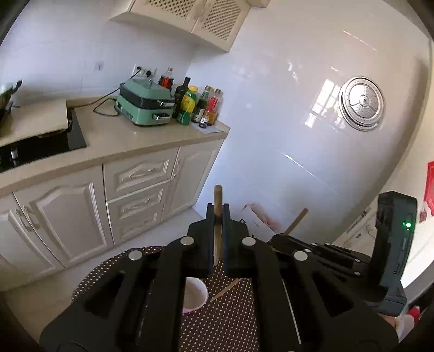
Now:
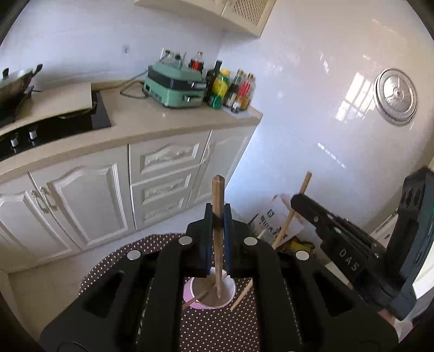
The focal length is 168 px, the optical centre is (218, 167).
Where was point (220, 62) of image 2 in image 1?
[188, 78]
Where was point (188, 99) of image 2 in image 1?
[157, 117]
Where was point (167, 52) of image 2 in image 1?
[138, 68]
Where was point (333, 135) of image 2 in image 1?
[299, 144]
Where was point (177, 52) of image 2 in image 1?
[148, 68]
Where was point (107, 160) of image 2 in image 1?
[84, 179]
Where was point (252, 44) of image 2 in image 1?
[221, 58]
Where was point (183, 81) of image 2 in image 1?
[153, 99]
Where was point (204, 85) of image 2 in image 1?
[172, 103]
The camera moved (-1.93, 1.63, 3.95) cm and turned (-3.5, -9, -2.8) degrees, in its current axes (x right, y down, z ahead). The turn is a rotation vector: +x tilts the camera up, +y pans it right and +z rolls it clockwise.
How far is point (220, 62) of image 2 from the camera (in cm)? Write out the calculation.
Same point in image 1: (188, 78)
Lens distortion: too large to triangulate
Depth by eye ≈ 82.9 cm
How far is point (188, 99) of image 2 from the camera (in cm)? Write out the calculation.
Same point in image 1: (157, 117)
Lens distortion: too large to triangulate
Depth by eye ≈ 71.3 cm
